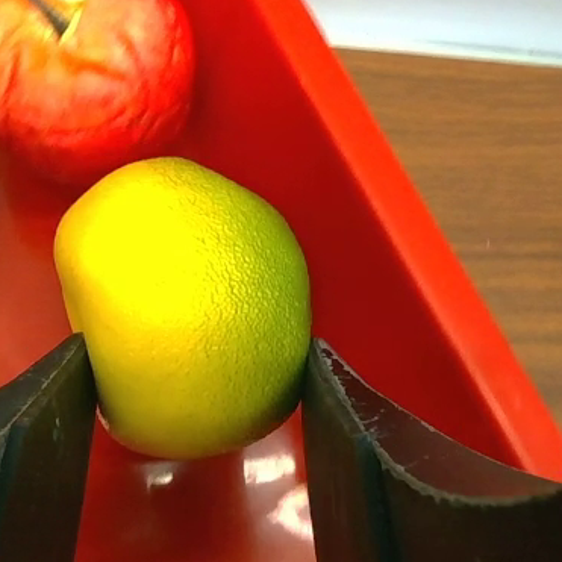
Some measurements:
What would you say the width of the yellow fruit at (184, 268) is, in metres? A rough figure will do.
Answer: 0.05 metres
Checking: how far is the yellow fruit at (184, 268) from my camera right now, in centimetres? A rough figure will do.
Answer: 12 centimetres
